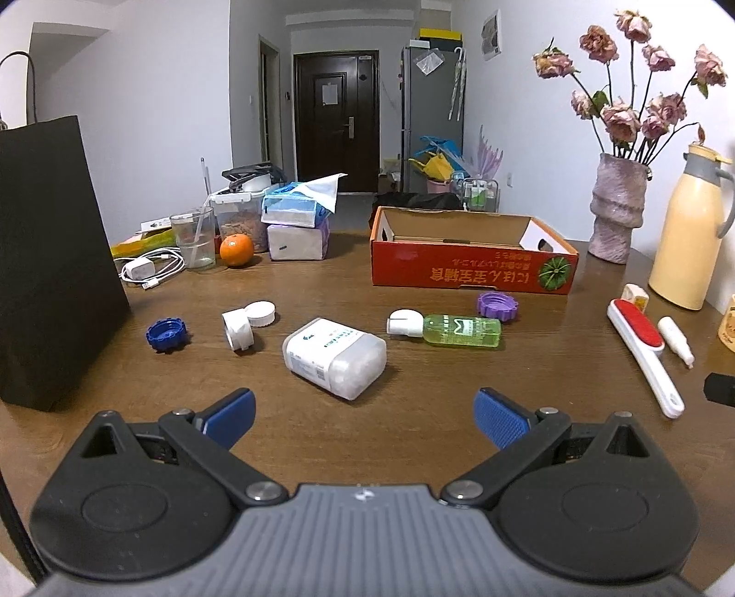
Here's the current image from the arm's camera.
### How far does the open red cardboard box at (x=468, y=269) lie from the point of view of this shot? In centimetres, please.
Its depth is about 50.0 centimetres.

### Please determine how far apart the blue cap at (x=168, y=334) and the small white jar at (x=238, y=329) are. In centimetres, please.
Around 11.7 centimetres, point to point.

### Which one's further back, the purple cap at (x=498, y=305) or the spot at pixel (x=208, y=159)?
My answer is the spot at pixel (x=208, y=159).

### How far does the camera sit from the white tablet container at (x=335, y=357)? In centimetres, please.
That's 30.9 centimetres.

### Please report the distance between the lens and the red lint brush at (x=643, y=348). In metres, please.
Approximately 0.331 metres.

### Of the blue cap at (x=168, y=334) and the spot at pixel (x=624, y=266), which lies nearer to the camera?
The blue cap at (x=168, y=334) is nearer the lens.

